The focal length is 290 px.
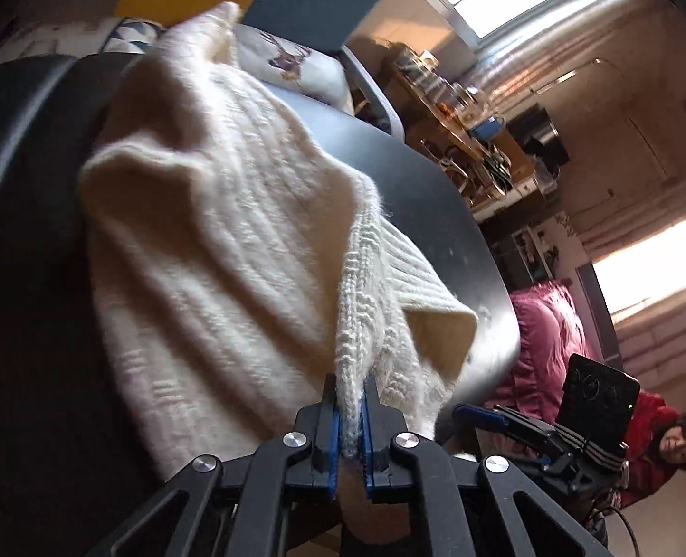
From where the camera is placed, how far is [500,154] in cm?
161.0

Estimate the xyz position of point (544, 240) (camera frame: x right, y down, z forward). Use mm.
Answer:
(1945, -418, 2343)

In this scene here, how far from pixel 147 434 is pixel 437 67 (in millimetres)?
1814

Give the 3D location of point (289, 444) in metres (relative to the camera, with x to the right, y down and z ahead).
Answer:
(-0.014, 0.043, 0.067)

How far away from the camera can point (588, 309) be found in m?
2.035

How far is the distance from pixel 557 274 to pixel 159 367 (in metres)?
3.015

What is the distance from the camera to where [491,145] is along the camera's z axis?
5.343 ft

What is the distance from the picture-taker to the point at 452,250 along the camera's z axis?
54.0cm

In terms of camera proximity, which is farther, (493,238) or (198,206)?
(493,238)

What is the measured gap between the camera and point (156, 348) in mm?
115

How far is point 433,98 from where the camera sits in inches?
44.06

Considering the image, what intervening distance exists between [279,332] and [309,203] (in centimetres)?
9.4

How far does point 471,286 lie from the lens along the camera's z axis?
1.731 ft

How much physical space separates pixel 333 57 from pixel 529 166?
1707 millimetres

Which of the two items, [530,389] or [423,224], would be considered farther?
[530,389]

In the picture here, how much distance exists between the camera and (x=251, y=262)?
0.500 ft

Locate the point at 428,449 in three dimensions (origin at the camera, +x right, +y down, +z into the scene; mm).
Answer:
(23, 45, 66)

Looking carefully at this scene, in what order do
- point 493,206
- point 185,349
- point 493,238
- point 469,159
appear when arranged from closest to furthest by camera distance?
point 185,349 → point 469,159 → point 493,206 → point 493,238

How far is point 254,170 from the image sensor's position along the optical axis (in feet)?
0.593

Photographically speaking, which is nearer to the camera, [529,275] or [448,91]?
[448,91]

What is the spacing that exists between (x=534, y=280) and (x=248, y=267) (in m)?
2.838

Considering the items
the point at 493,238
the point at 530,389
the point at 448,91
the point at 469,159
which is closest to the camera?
the point at 530,389

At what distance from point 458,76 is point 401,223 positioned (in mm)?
1558
